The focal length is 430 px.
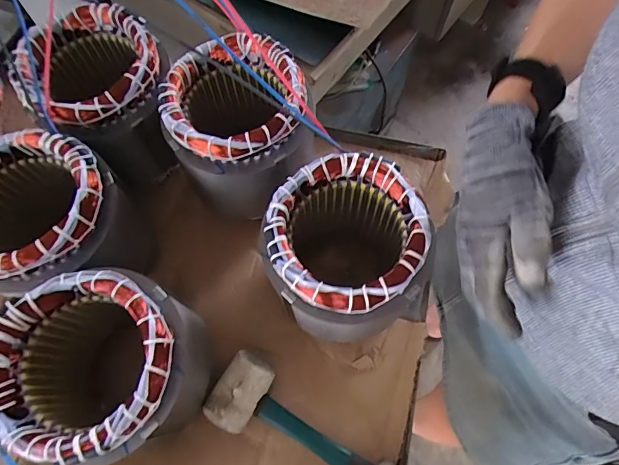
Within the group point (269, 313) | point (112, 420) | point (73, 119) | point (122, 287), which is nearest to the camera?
point (112, 420)

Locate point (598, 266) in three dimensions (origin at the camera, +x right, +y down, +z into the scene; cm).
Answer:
(20.0, 2.4, 29.5)

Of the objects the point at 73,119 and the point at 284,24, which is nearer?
the point at 73,119

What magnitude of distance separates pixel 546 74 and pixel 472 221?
0.132 meters

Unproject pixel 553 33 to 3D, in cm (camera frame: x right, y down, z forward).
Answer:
(19.4, -15.8, 33.8)

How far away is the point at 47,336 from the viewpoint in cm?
36.4

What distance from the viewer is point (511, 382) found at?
1.491ft

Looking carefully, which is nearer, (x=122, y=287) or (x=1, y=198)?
(x=122, y=287)

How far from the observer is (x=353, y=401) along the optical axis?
45.2cm

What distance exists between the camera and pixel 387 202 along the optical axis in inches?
15.86

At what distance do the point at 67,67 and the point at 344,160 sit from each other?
1.056ft

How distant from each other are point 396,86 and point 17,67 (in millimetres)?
1177

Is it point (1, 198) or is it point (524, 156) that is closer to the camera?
point (524, 156)

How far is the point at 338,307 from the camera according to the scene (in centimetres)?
34.6

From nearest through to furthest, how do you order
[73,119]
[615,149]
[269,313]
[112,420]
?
[615,149] < [112,420] < [73,119] < [269,313]

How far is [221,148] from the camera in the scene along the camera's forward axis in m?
0.394

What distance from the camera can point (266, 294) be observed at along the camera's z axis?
19.95 inches

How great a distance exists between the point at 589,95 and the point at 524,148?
6.3 centimetres

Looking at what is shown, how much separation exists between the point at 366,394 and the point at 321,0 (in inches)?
25.28

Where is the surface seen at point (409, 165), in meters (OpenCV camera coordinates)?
(0.134, -0.089, 0.570)

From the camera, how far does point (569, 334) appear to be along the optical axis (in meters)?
0.333

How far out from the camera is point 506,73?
0.342 meters

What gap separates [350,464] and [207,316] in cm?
21.4
